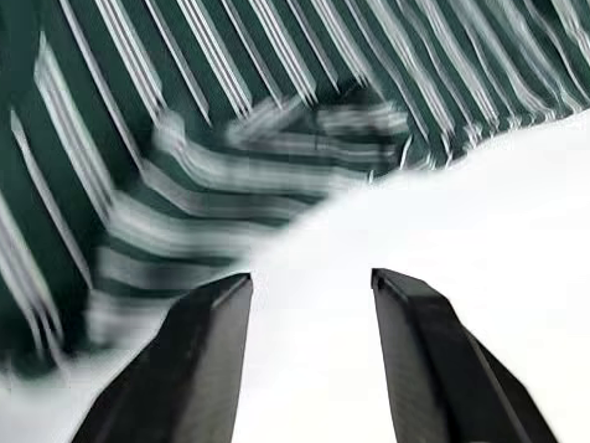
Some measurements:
Is it more than 0.53m from the camera to the surface at (x=281, y=19)? Yes or no?
no
Is it more than 0.36m from the camera to the surface at (x=252, y=8)? Yes or no?
no
Is it more than 0.5m from the camera to the surface at (x=191, y=51)? Yes or no?
no
Is it more than 0.11m from the camera to the surface at (x=238, y=346)? Yes or no?
no
Is it more than 0.1m from the camera to the surface at (x=404, y=134)? Yes or no?
yes
Is it more than 0.5m from the camera to the surface at (x=501, y=46)? Yes or no?
no
I'd like the distance from the camera to the surface at (x=383, y=235). Answer in m. Roughly is fine. Answer in a sentence.
The distance from the camera to the surface at (x=383, y=235) is 0.21m.
distance from the surface at (x=238, y=346) to the surface at (x=383, y=235)? Answer in m. Roughly is fine. Answer in a sentence.
The distance of the surface at (x=238, y=346) from the surface at (x=383, y=235) is about 0.14m.
